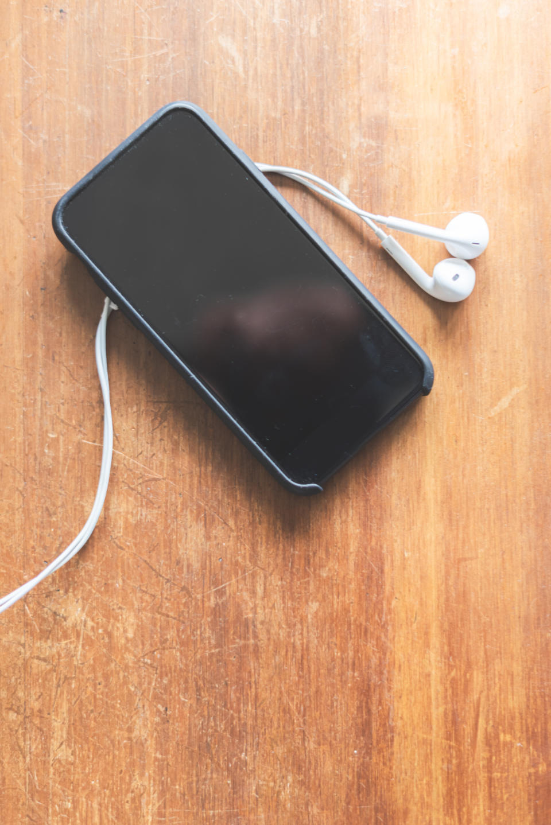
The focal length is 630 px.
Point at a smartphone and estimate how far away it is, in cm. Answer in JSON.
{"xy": [241, 297], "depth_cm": 22.8}
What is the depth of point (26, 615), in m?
0.236
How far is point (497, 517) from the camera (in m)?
0.237
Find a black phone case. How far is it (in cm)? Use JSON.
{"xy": [177, 359], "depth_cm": 22.8}
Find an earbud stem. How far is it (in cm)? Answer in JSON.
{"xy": [416, 229], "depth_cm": 22.7}
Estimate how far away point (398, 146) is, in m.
0.237
